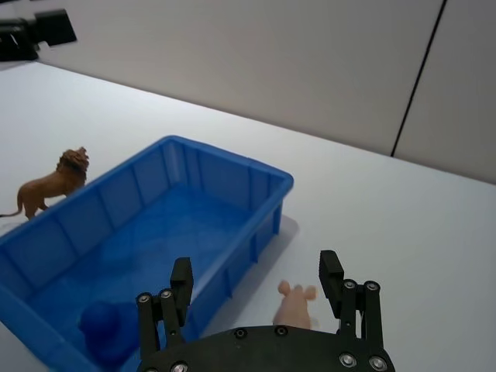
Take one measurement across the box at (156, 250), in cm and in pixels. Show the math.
Actual size ≈ 25.3 cm
Opposite edges: (16, 336), (286, 172)
Size in the image = √((286 - 16)² + (336 - 172)²) = 316 px
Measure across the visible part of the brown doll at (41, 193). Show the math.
Actual size ≈ 10.7 cm
Opposite edges: (14, 215), (88, 157)
Size in the image = √((88 - 14)² + (215 - 157)²) = 94 px
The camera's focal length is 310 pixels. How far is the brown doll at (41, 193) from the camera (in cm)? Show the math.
Distance = focal length · actual size / size in the image = 310 · 10.7 / 94 = 35.3 cm
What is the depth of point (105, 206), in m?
0.329
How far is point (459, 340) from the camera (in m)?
0.258
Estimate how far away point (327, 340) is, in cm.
10.8
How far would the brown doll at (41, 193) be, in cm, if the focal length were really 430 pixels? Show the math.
Distance = focal length · actual size / size in the image = 430 · 10.7 / 94 = 48.9 cm
